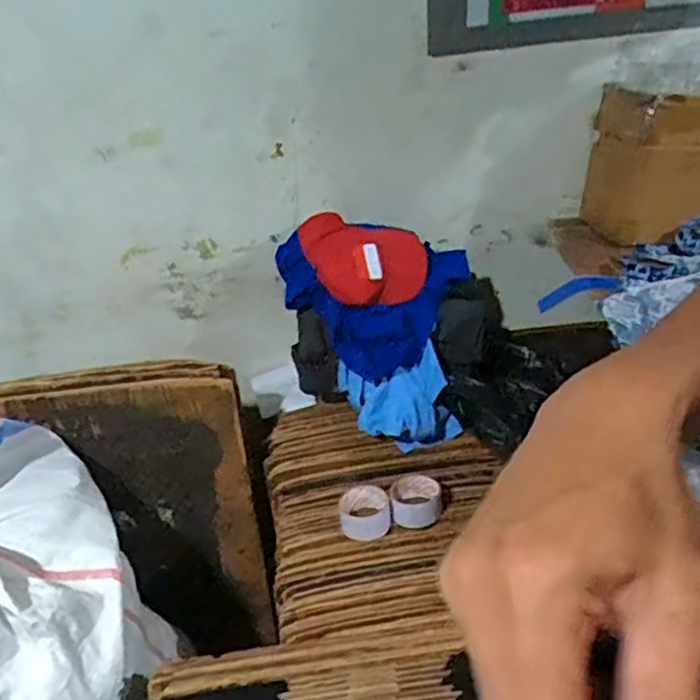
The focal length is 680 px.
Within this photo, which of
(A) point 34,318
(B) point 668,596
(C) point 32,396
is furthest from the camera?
(A) point 34,318

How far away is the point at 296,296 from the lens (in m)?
1.343

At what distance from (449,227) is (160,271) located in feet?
2.087

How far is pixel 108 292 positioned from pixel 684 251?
113.5 centimetres

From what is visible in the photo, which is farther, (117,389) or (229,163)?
(229,163)

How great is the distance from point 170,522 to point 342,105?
88.7 centimetres

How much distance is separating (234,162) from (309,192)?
0.161 metres

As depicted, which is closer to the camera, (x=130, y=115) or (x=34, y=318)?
(x=130, y=115)

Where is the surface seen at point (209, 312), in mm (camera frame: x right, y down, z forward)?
(-304, -81, 1466)

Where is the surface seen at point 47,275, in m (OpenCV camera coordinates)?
(-0.636, -0.157, 1.422)

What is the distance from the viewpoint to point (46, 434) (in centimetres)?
115.8

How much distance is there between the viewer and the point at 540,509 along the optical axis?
19.8 centimetres

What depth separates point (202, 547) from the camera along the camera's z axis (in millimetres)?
1341

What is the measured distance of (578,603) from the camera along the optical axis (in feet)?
0.597

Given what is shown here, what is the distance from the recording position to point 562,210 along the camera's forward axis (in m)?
1.575

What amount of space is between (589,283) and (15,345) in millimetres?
1199

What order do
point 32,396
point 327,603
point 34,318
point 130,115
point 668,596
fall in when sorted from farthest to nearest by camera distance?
point 34,318
point 130,115
point 32,396
point 327,603
point 668,596

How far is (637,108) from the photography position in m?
1.198

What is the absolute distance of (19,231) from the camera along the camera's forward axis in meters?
1.369

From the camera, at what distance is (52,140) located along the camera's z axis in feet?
4.234

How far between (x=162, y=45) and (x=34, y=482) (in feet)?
2.639

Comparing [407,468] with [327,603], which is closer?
[327,603]

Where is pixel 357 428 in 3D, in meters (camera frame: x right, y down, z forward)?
(0.014, 0.152, 1.307)
